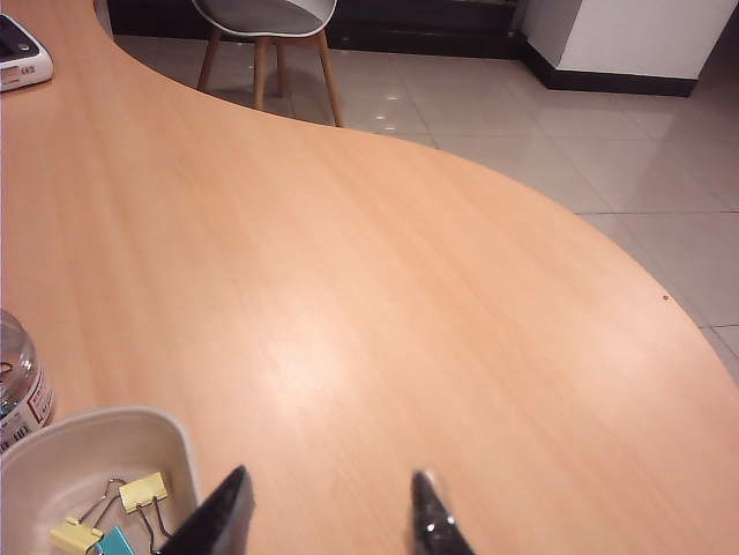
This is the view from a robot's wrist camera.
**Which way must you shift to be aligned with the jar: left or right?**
left

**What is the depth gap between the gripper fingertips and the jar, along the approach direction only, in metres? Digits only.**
0.184

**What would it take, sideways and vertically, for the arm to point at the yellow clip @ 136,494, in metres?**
left 0.145, then down 0.210

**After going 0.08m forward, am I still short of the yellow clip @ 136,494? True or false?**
True

